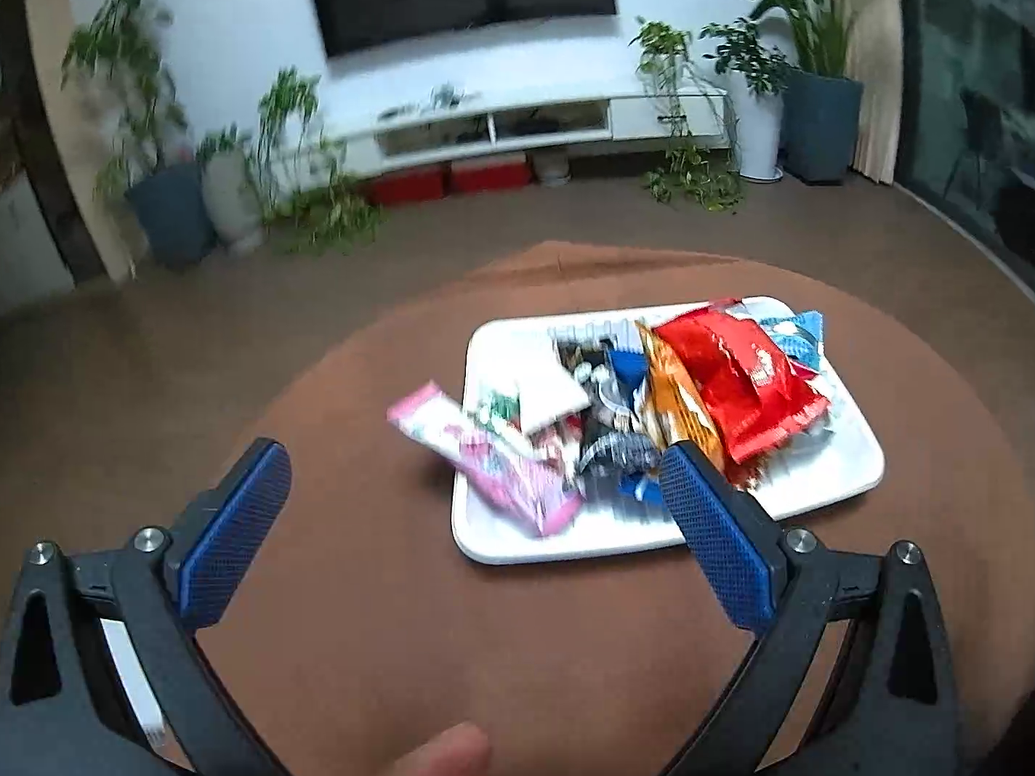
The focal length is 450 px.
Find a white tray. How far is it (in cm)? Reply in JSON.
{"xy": [844, 475], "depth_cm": 19.9}
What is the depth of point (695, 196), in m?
1.674
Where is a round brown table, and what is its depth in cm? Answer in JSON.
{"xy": [355, 576], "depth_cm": 22.7}
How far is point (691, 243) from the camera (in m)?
1.391
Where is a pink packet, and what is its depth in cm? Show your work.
Pixel: (480, 456)
Endpoints: (468, 479), (499, 437)
Size in the image = √((499 - 468)² + (479 - 437)²) = 52 px
True size ≈ 3.1 cm
Depth = focal length × true size / size in the image = 450 × 3.1 / 52 = 26.8 cm
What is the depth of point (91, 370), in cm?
140.2
